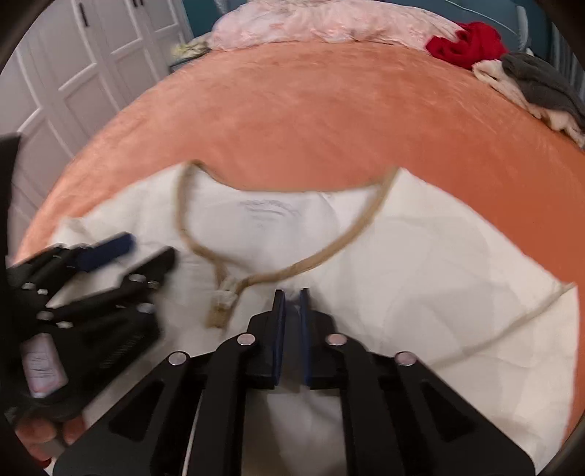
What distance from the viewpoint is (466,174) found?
16.1 cm

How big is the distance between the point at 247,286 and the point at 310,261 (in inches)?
1.49

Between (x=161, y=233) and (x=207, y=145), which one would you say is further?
(x=207, y=145)

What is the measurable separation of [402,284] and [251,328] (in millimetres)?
75

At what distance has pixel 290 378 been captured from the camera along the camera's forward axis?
0.088 meters

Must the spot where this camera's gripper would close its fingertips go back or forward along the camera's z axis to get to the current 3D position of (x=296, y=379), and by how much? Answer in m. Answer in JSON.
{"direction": "back", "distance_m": 0.042}

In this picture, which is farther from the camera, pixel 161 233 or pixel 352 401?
pixel 161 233

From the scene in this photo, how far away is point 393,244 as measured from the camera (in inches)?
4.38

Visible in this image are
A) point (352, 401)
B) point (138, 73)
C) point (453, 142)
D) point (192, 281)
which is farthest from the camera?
point (138, 73)

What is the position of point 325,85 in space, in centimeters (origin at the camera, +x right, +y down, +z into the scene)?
(5.3, -23.9, 29.3)

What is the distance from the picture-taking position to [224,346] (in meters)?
0.070

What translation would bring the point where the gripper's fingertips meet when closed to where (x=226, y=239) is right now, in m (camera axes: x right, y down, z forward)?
(-0.042, -0.035, 0.009)

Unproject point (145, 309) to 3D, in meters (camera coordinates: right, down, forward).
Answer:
(-0.070, 0.034, 0.087)

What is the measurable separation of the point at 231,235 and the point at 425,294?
117 mm

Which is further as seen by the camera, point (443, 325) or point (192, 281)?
point (192, 281)

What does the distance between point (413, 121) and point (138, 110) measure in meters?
0.631

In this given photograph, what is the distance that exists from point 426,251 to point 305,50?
0.678 m

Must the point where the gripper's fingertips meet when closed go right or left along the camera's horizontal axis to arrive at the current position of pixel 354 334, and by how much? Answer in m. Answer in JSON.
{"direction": "right", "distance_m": 0.029}

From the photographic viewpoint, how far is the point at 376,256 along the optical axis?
11.2 centimetres

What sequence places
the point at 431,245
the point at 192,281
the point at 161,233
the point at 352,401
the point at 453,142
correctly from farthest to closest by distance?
the point at 453,142 → the point at 161,233 → the point at 192,281 → the point at 431,245 → the point at 352,401

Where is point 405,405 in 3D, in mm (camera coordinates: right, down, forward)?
(33, 49, 46)

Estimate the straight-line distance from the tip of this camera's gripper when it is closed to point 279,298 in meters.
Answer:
0.027

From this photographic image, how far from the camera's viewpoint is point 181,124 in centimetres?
29.0

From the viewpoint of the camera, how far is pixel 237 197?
16.2 centimetres

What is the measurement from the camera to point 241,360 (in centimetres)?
6.5

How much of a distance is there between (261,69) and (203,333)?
518mm

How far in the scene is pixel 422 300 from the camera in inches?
3.75
